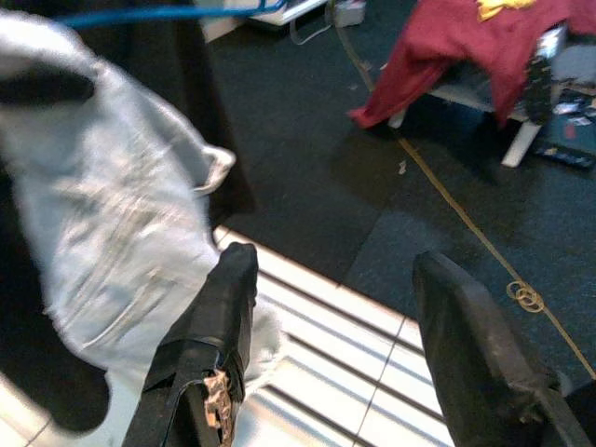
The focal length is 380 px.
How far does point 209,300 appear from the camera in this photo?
7.7 cm

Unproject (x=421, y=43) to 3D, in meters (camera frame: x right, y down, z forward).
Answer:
(0.359, -0.519, 1.095)

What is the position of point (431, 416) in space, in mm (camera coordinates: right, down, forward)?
(284, 420, 802)

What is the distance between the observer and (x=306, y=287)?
3.254 feet

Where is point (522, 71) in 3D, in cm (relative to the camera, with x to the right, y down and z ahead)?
(59.9, -39.9, 99.8)

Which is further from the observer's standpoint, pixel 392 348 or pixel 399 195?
pixel 399 195

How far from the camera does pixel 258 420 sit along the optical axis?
809 mm

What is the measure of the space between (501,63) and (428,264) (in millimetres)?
1157

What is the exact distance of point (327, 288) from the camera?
39.03 inches

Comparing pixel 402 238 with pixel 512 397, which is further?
pixel 402 238

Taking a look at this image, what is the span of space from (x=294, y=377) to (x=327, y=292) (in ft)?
0.745

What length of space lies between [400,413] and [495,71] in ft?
3.029

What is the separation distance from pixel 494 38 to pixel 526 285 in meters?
0.696

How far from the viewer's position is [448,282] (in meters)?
0.084

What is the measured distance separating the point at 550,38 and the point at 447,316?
3.911 feet

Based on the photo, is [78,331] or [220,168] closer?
[78,331]

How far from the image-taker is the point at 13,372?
14.02 inches

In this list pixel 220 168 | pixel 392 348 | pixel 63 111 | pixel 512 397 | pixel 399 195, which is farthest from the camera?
pixel 399 195

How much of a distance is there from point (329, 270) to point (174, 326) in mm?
954

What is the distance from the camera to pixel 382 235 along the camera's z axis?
109.6 centimetres

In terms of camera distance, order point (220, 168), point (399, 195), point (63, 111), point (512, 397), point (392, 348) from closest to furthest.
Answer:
point (512, 397), point (63, 111), point (220, 168), point (392, 348), point (399, 195)

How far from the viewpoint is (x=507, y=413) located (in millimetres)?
62

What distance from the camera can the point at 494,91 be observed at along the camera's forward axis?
1060 mm
